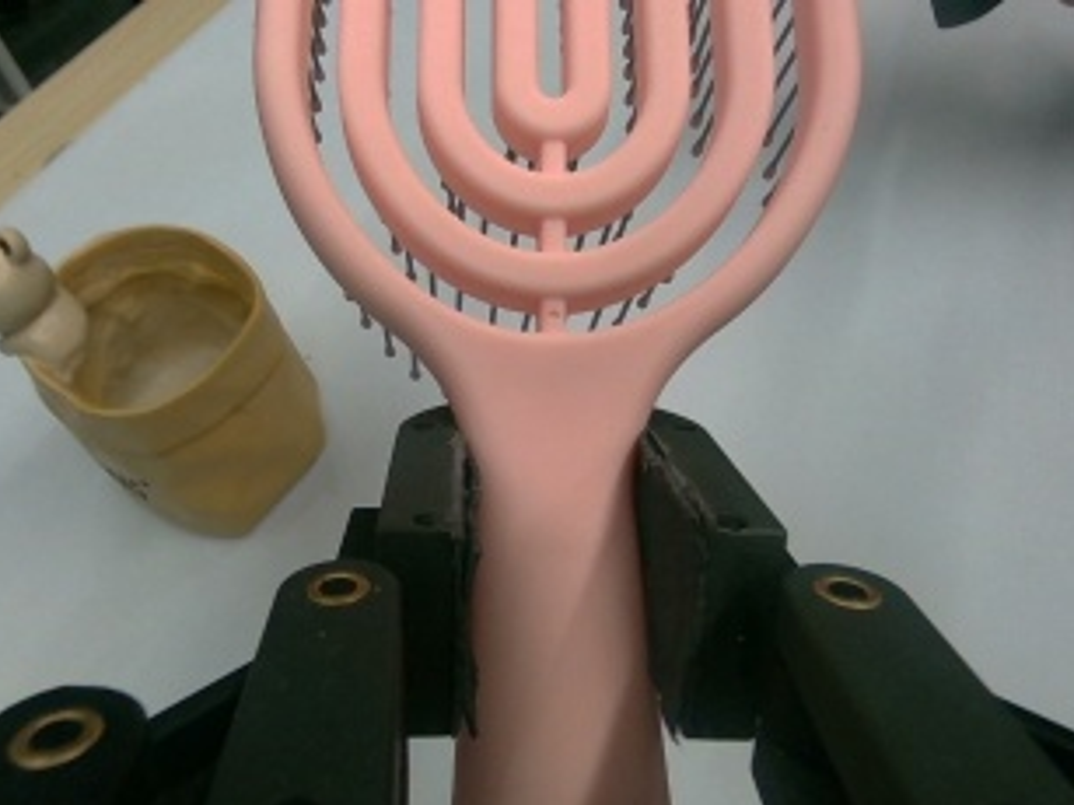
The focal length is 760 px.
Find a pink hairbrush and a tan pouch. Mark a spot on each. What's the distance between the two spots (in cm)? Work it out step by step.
Pink hairbrush: at (575, 225), depth ≈ 8.2 cm
Tan pouch: at (187, 400), depth ≈ 20.3 cm
Offset in the image plane ≈ 9.0 cm
Depth offset = 20.3 - 8.2 = 12.1 cm
Straight-line distance = √(offset in the image plane² + depth offset²) = √(9.0² + 12.1²) = 15.1 cm
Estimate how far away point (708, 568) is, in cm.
6.6
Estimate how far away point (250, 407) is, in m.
0.22
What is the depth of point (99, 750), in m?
0.06
